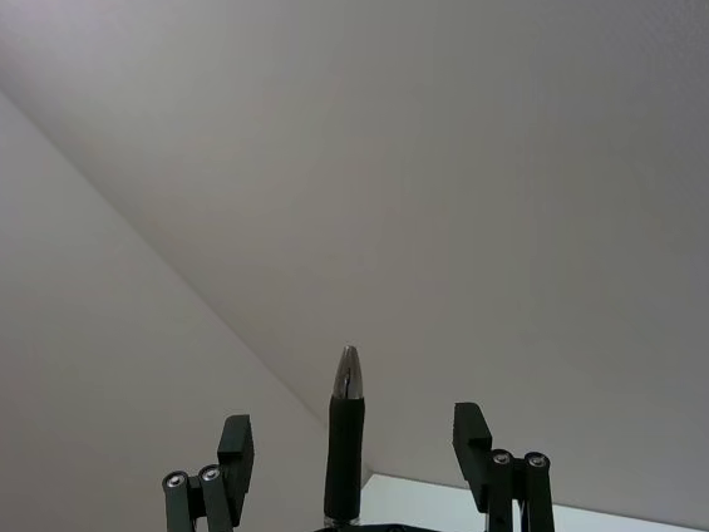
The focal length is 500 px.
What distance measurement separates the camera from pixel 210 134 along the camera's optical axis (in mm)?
456

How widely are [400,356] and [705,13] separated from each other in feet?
1.312

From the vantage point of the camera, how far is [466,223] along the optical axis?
0.331m

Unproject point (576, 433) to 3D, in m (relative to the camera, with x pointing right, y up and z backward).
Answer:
(0.189, -0.143, -0.420)

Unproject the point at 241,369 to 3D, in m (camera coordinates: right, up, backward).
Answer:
(-0.196, -0.180, -0.850)

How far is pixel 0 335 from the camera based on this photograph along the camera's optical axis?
69.5 cm

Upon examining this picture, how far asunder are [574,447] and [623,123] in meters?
0.319

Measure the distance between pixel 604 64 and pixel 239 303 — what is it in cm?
61.2

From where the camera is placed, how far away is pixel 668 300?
0.901 feet

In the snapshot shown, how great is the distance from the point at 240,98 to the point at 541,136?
9.35 inches

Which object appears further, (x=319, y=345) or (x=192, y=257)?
(x=192, y=257)

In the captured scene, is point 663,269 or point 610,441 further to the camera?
point 610,441

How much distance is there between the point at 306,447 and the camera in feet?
2.840

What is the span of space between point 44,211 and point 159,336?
27.0 centimetres

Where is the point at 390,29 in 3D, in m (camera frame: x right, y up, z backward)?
(0.019, 0.125, -0.264)

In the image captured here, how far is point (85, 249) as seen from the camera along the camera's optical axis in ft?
2.582

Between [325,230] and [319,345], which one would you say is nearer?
[325,230]

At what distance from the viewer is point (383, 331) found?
51.3cm

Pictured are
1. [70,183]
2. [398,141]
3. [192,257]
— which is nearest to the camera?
[398,141]

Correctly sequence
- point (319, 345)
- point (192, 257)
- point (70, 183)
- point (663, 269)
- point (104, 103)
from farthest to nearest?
point (70, 183)
point (192, 257)
point (319, 345)
point (104, 103)
point (663, 269)

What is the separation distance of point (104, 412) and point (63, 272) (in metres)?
0.228

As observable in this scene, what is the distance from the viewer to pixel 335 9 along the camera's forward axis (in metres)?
0.276

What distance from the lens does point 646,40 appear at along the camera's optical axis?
0.198 metres
